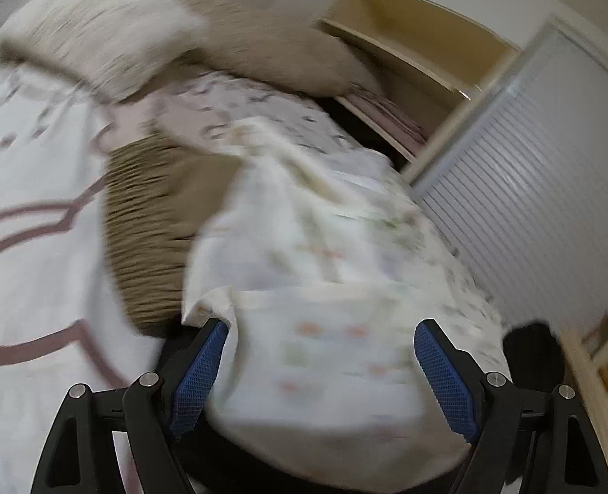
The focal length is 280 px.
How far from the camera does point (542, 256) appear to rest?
524 mm

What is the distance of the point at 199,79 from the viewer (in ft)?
1.659

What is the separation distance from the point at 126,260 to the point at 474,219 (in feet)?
2.498

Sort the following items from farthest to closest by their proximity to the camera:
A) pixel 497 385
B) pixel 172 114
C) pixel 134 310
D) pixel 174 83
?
pixel 174 83
pixel 172 114
pixel 134 310
pixel 497 385

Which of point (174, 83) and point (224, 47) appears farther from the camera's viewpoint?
point (224, 47)

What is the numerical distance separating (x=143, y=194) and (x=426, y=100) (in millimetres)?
1033

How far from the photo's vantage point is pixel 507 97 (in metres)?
0.528

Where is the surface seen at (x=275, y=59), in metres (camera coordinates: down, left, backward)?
(-0.541, 0.090, -0.671)

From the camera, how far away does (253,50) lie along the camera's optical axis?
619mm

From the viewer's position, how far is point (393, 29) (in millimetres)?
953

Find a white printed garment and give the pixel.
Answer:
(329, 281)

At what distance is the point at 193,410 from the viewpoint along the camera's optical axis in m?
0.070

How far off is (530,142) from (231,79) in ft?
2.671

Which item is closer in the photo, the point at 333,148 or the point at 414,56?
the point at 333,148

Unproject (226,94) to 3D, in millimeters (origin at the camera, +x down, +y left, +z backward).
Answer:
(-330, 173, -525)

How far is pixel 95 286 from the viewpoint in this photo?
0.450ft

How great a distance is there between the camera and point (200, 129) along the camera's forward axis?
36.0 centimetres

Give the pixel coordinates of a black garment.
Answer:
[532, 362]

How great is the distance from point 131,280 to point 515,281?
0.787 m
